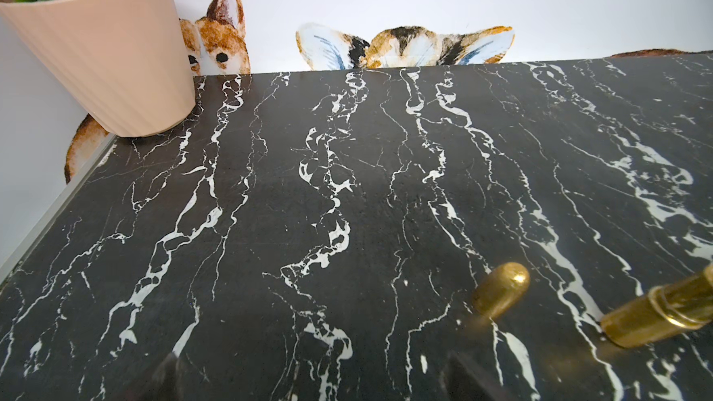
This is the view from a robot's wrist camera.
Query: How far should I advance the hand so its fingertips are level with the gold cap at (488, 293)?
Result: about 5.8 cm
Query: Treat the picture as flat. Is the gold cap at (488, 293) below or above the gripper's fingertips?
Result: above
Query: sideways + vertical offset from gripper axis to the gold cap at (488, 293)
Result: 9.9 cm to the right, then 2.1 cm down
